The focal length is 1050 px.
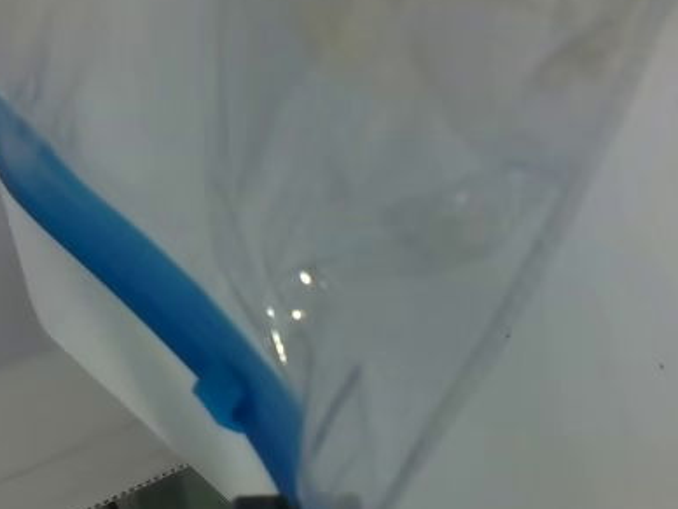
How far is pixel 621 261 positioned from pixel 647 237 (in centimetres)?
1.1

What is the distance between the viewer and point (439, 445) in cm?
33.7

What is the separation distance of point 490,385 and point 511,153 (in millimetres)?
68

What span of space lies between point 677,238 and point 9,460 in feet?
3.613

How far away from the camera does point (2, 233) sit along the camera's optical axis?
892 mm

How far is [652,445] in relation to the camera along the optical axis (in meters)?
0.256

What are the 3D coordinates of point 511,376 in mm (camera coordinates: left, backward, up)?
(-48, -296, -34)

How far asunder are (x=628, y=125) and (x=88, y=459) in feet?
3.722

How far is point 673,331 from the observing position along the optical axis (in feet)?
0.787

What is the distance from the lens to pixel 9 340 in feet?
3.170

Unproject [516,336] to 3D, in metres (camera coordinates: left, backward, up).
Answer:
(-0.048, -0.290, -0.022)

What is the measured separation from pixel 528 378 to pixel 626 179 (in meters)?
0.072

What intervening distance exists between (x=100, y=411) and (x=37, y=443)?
82 mm

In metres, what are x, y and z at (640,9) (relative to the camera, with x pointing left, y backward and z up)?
(-0.063, -0.231, 0.051)

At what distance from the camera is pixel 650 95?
22.6 cm

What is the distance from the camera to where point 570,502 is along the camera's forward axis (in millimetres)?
289

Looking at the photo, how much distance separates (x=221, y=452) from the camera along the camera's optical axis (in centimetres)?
54.3

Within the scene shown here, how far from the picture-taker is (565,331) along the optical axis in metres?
0.271
